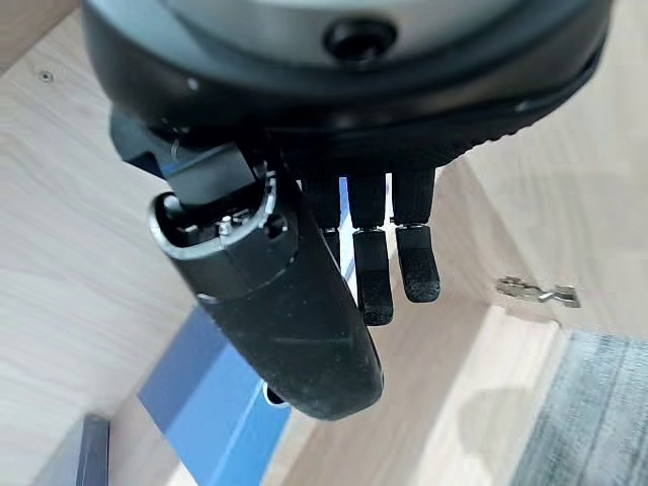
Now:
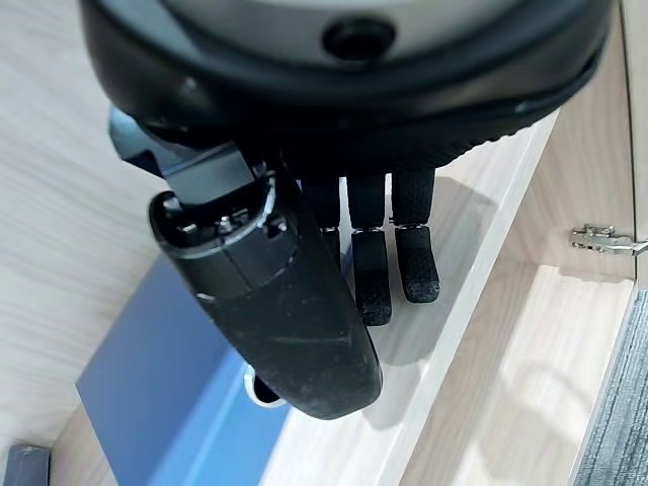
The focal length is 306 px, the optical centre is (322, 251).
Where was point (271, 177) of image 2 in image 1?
on the gripper
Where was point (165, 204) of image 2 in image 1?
on the gripper
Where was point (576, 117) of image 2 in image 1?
[462, 211]
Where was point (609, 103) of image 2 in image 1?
[477, 205]
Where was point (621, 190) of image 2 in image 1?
[511, 256]
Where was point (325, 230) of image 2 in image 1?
on the gripper
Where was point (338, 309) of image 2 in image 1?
on the gripper
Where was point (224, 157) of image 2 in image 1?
on the gripper
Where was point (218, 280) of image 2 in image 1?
on the gripper
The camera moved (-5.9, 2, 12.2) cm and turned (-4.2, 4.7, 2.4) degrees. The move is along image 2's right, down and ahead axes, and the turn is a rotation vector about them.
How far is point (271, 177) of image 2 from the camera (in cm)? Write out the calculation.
Match in image 1: it moves with the camera, so can't triangulate
Depth: about 5.8 cm
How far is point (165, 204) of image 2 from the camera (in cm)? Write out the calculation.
Match in image 1: it moves with the camera, so can't triangulate
Depth: about 6.2 cm
